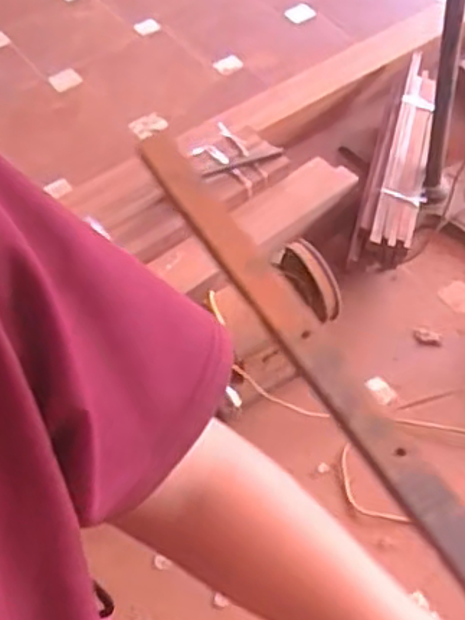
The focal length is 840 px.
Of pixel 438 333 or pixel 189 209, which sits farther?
pixel 438 333

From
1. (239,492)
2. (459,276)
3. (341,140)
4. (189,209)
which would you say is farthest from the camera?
(341,140)

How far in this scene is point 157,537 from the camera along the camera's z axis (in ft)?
1.45

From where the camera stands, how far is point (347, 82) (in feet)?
6.69

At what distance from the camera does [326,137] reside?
6.856 feet

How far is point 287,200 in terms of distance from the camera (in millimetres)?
1753

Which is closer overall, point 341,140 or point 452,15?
point 452,15

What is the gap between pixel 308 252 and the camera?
156.8 cm

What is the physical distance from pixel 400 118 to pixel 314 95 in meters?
0.23

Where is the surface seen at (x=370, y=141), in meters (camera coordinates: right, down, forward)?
(0.350, -0.425, 2.076)

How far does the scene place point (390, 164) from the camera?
6.026 feet

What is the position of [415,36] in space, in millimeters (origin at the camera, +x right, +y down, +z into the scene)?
(455, -679, 2034)

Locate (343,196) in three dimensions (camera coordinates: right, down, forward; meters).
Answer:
(0.244, -0.249, 1.808)

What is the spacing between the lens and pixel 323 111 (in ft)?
6.80

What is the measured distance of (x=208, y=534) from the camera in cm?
43.8

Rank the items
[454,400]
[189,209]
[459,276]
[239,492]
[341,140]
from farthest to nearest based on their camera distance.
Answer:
[341,140] → [459,276] → [454,400] → [189,209] → [239,492]

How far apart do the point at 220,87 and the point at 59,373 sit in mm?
2140

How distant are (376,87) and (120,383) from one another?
180.2 centimetres

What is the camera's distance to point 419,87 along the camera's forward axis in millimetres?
1990

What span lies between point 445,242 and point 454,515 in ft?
4.43

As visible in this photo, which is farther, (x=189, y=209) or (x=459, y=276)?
(x=459, y=276)

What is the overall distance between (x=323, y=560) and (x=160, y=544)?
0.09 metres

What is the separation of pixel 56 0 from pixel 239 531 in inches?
100.64
